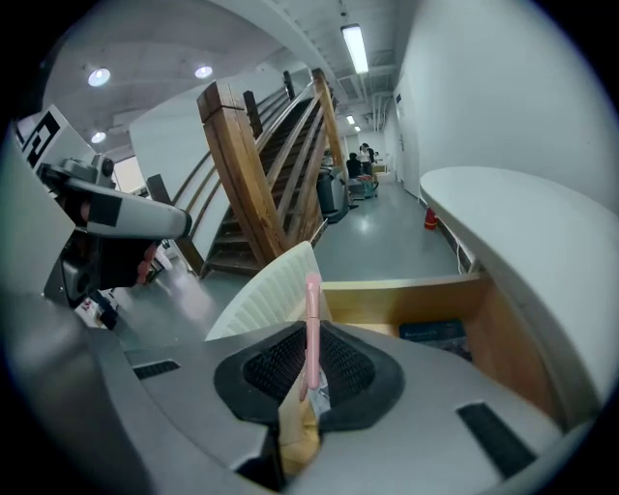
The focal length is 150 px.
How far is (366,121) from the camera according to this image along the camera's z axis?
369.3cm

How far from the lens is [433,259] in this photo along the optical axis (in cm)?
102.9

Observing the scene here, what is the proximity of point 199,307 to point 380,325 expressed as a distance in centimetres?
164.1

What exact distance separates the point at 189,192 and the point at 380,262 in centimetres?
234.9

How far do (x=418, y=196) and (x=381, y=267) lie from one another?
6.198 ft

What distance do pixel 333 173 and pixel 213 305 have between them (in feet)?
6.775

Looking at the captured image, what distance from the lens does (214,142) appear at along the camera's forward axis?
509 mm

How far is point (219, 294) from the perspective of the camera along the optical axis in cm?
130.5

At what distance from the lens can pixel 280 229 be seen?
2.697 feet

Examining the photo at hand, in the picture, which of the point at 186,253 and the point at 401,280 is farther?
the point at 186,253

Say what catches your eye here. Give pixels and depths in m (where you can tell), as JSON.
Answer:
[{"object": "open drawer", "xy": [406, 295], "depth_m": 0.186}, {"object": "thin pink stick", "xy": [311, 301]}, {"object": "blue packet", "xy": [435, 332], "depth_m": 0.182}]

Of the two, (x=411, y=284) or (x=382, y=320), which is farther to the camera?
(x=382, y=320)

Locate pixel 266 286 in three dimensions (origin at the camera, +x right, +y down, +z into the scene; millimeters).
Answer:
(-52, 40, 158)

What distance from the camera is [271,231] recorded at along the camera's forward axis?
0.756 meters

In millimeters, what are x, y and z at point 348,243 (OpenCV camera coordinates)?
(394, -82, 1580)

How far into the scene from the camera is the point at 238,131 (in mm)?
509

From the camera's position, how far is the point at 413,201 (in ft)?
7.272

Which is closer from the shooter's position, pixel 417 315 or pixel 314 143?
pixel 417 315
